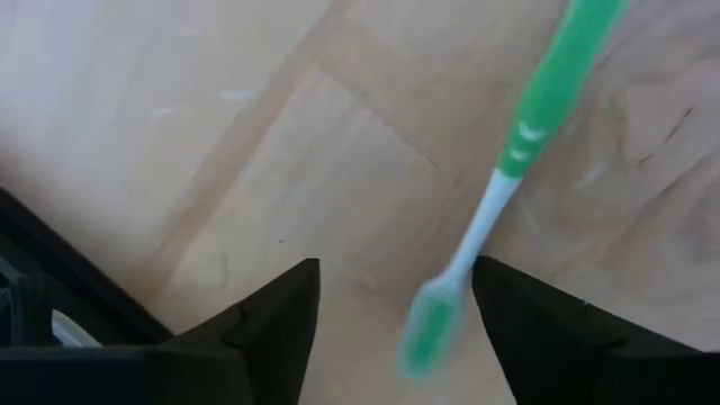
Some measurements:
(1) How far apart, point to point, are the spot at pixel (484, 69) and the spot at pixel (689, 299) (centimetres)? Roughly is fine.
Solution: 9 cm
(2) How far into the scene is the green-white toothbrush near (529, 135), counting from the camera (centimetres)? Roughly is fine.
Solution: 10 cm
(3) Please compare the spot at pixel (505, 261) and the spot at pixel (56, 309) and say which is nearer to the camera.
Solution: the spot at pixel (505, 261)
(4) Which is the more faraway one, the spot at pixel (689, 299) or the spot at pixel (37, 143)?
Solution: the spot at pixel (37, 143)
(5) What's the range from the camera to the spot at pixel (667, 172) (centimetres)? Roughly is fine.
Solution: 10 cm
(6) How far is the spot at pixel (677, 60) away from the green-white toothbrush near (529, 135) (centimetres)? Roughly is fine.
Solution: 4 cm
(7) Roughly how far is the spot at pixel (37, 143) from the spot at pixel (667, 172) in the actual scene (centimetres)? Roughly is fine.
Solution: 22 cm
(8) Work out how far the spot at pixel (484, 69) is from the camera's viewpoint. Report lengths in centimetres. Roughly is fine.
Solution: 10 cm
